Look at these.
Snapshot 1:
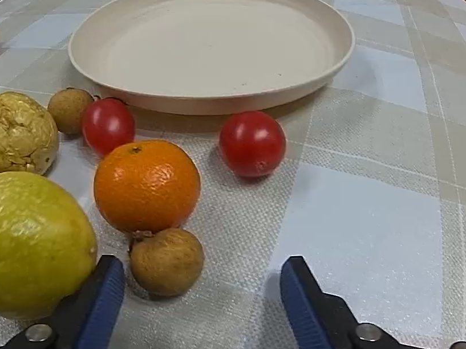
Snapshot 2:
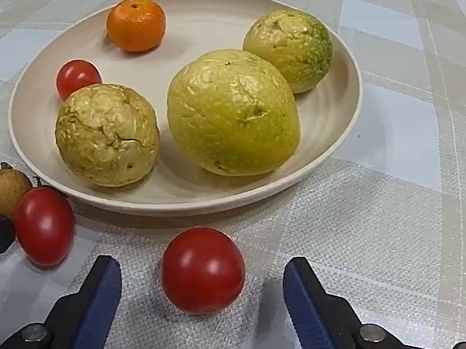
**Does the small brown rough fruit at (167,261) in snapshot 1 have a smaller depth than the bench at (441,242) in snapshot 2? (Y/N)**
Y

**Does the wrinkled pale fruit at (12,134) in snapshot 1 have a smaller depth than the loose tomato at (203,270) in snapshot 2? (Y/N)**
N

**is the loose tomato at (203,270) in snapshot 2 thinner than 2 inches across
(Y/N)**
Y

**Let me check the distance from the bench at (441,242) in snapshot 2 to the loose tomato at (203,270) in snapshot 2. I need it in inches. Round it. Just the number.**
5

